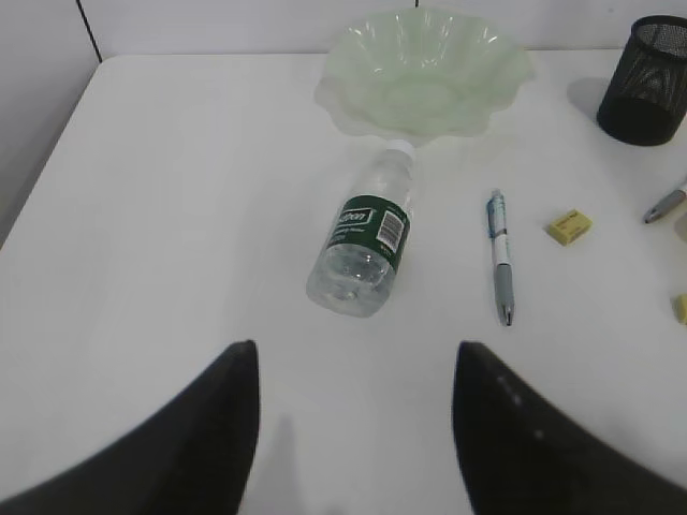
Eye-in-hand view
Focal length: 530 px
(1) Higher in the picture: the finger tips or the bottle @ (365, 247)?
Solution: the bottle @ (365, 247)
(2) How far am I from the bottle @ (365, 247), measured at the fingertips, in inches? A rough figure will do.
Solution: approx. 10 inches
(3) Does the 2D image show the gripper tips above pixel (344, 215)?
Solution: no
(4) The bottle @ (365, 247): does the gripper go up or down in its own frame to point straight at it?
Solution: down
